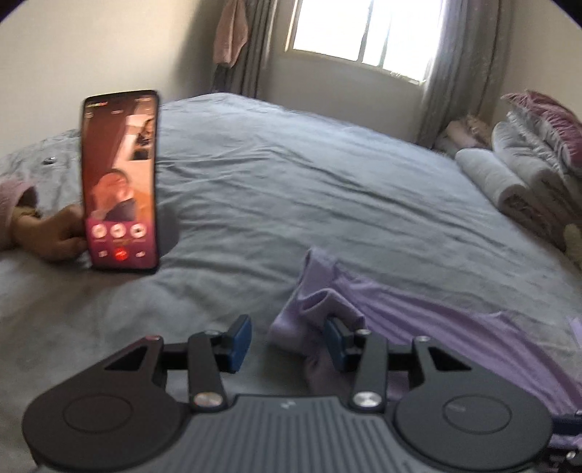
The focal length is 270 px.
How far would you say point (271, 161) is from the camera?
1.599 feet

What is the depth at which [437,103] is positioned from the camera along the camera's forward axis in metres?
1.72

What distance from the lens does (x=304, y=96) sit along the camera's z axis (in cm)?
207.3

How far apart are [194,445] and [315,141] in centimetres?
77.2

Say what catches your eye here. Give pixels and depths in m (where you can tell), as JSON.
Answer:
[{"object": "phone", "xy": [119, 178], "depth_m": 0.181}, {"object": "window", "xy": [367, 33]}]

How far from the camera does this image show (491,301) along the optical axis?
268mm

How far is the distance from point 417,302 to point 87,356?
0.27m

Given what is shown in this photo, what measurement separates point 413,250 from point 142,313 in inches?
12.25

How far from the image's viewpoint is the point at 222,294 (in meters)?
0.20

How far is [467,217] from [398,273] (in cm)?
36.2

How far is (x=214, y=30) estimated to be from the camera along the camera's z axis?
1692 millimetres

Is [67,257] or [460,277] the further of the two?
[460,277]

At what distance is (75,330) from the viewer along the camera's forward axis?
0.459ft

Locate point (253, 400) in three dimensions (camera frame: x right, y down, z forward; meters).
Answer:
(-0.009, 0.037, 0.062)

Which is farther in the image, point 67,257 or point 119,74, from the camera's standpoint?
point 119,74

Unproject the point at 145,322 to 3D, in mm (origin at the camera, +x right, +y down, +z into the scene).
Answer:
(-98, 45, 165)

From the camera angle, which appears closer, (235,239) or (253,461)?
(253,461)

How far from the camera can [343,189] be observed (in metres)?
0.44
